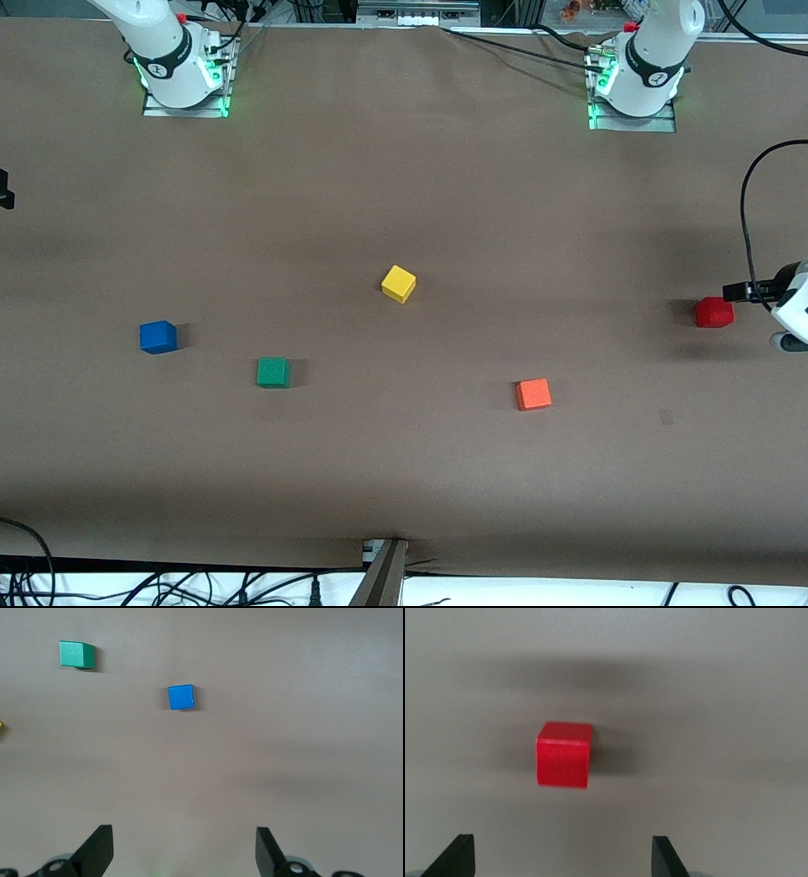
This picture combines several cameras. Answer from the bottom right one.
(1) Width of the red block @ [563, 755] greater than 3.1 cm?
A. No
B. Yes
Solution: B
(2) Work out how far the red block @ [563, 755] is from the camera's viewpoint.
A. 52.9 cm
B. 26.8 cm
C. 13.6 cm
D. 6.9 cm
Solution: B
